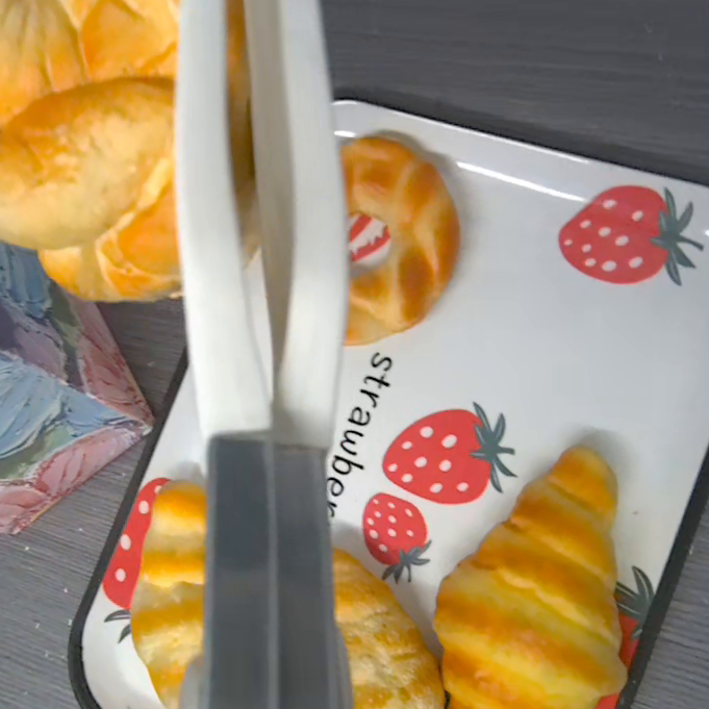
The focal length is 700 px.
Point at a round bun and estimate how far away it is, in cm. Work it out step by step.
Pixel: (398, 191)
Opposite edges: (399, 141), (403, 329)
Apparent size = √((403 - 399)² + (329 - 141)²) = 188 px
Real size ≈ 9.5 cm
Depth = focal length · real size / apparent size = 700 · 9.5 / 188 = 35.4 cm
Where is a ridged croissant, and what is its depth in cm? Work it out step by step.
Pixel: (530, 629)
Opposite edges: (433, 622), (616, 613)
Apparent size = √((616 - 433)² + (622 - 613)²) = 183 px
Real size ≈ 7.7 cm
Depth = focal length · real size / apparent size = 700 · 7.7 / 183 = 29.5 cm
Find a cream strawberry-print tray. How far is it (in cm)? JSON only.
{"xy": [600, 317], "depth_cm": 34.9}
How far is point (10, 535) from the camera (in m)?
0.42
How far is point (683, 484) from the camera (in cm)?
32.6
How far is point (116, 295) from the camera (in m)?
0.13
